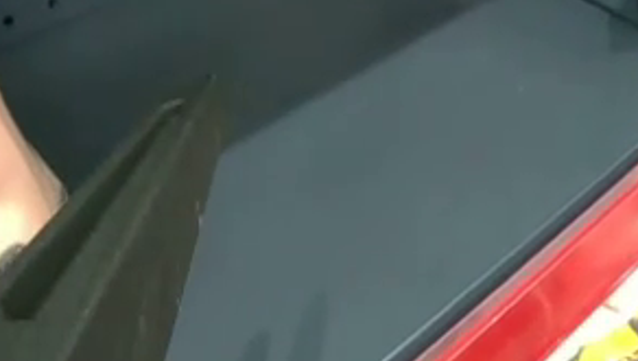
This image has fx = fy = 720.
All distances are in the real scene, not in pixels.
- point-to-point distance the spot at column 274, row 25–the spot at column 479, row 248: 20 centimeters
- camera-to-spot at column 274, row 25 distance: 43 centimeters
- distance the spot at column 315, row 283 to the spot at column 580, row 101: 16 centimeters
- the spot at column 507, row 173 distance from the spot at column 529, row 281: 5 centimeters
